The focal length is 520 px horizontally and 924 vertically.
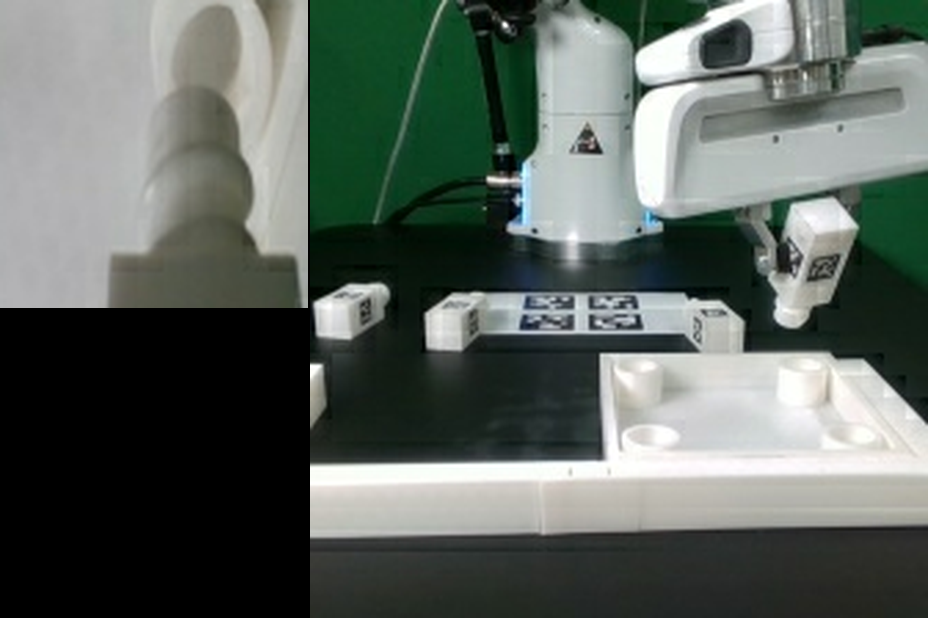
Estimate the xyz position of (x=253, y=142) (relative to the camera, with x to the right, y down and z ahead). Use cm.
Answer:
(3.0, -0.2, 15.2)

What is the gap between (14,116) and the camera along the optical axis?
171 millimetres

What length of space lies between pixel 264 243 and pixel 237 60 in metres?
0.03

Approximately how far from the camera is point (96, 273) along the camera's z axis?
0.612ft

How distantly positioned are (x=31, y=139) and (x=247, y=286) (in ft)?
0.36

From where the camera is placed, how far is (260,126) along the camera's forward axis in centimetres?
15.0

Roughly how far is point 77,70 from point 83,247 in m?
0.04

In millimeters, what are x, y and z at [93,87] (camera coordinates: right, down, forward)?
(-20, -12, 171)

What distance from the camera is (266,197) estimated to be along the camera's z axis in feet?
0.51

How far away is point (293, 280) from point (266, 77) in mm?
71

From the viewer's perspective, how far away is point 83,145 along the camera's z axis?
0.574 feet

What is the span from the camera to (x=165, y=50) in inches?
5.65

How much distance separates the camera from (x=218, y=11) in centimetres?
14.7

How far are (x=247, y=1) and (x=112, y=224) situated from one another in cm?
6.9

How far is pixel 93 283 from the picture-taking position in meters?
0.19

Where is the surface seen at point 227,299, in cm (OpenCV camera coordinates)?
(1.1, 1.2, 7.8)

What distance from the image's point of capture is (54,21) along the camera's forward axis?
0.17 metres

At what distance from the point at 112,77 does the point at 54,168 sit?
27mm
